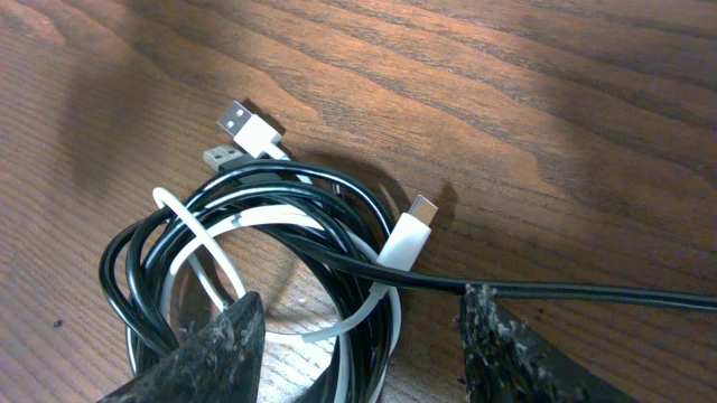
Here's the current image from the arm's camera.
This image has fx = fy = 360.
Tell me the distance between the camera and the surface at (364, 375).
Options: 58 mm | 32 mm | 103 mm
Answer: 103 mm
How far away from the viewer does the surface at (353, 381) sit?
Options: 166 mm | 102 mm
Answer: 102 mm
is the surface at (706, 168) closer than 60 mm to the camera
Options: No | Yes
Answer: No
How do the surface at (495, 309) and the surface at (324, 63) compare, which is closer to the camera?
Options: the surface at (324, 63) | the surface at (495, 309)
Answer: the surface at (495, 309)
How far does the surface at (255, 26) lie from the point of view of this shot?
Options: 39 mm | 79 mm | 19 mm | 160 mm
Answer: 160 mm
